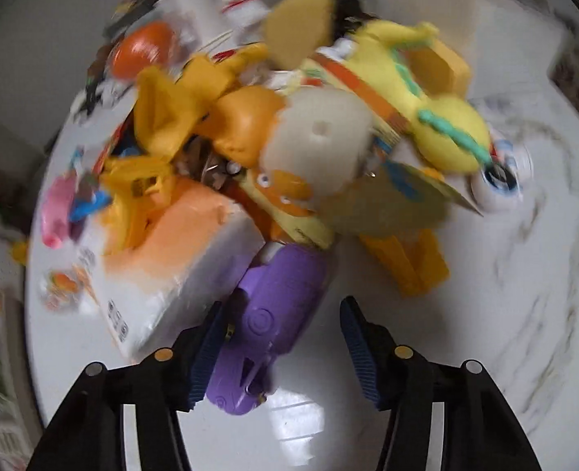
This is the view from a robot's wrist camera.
The point at x=264, y=351 appears at a camera distance of 10 cm.
The point at x=266, y=273 and the point at x=196, y=364 are 6 cm apart.
The point at x=449, y=285 appears at a camera distance of 12 cm.
The estimated distance from the point at x=372, y=90 to the point at x=449, y=285 is 11 cm.
Along the camera's viewing axis, the point at x=266, y=273 is 12 cm out.
In camera coordinates, the point at x=196, y=364 has a depth of 7 cm.
The distance from the camera to the point at x=372, y=90 is 12 cm.
